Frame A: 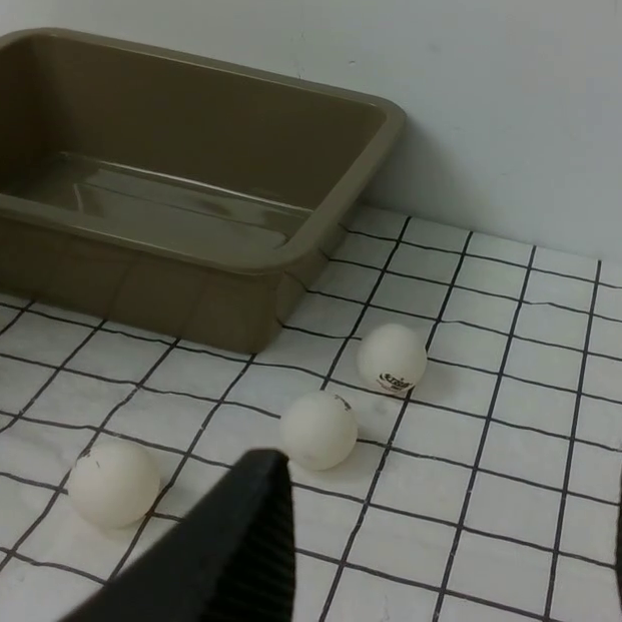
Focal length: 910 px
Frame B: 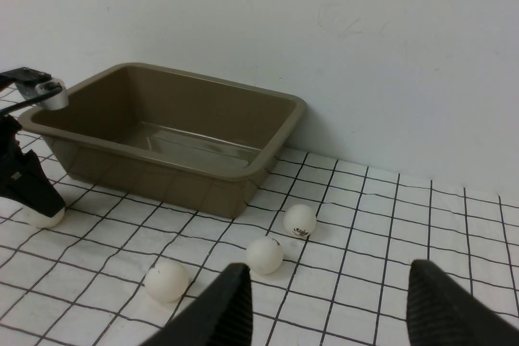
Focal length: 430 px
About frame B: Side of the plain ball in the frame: left.
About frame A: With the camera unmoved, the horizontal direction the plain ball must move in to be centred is right.
